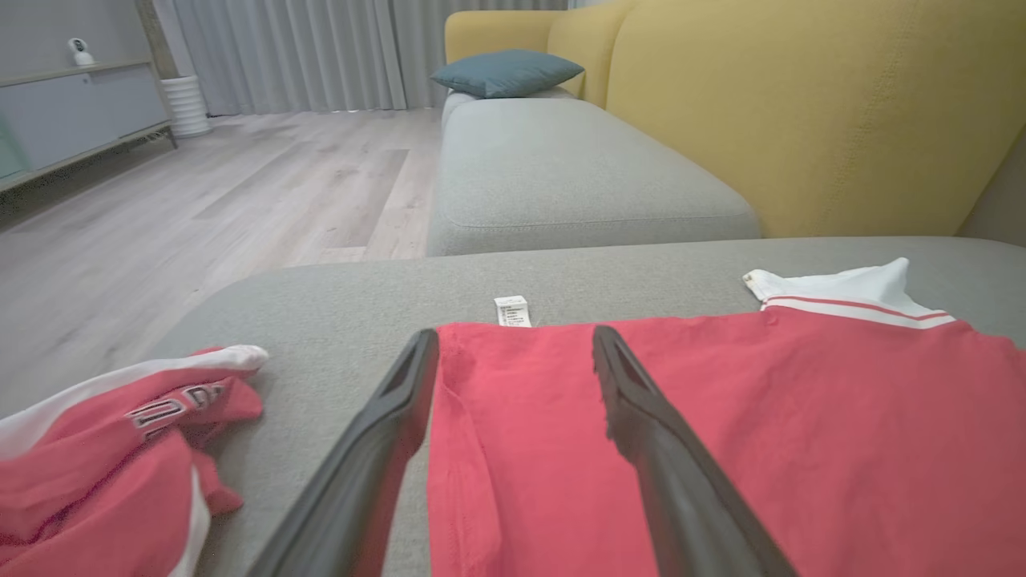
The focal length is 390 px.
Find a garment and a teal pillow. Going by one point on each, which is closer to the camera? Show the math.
Garment: pixel (762, 416), depth ≈ 23.9 cm
Teal pillow: pixel (502, 73), depth ≈ 150.8 cm
Compare the depths: 23.9 < 150.8
Closer: garment
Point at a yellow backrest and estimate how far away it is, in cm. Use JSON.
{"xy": [801, 121], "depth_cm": 60.2}
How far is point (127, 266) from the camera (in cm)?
116.1
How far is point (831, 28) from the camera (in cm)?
54.8
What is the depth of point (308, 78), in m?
3.184
